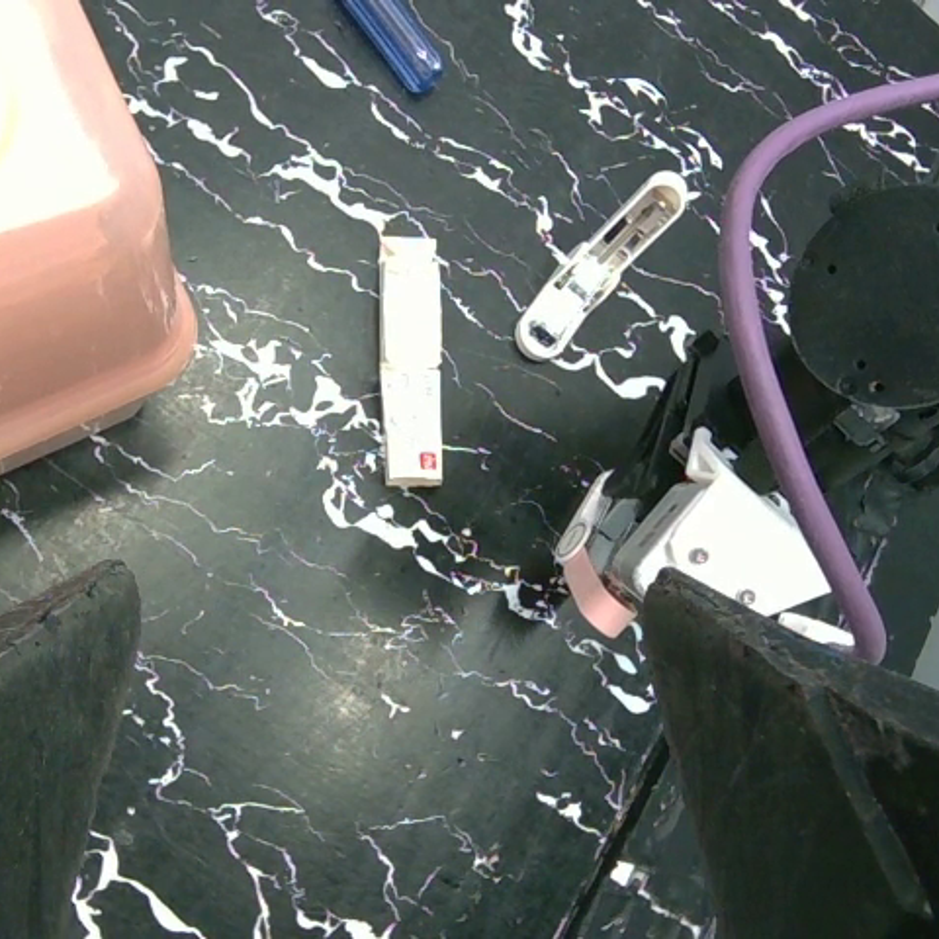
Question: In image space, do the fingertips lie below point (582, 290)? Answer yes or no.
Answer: Yes.

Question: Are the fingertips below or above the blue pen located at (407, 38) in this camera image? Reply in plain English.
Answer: In the camera image, the fingertips are below the blue pen located at (407, 38).

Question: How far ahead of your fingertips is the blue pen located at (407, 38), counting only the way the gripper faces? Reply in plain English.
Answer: The along-axis distance from the fingertips to the blue pen located at (407, 38) works out to 37.7 centimeters.

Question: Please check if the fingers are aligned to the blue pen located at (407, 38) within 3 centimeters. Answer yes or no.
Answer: No.

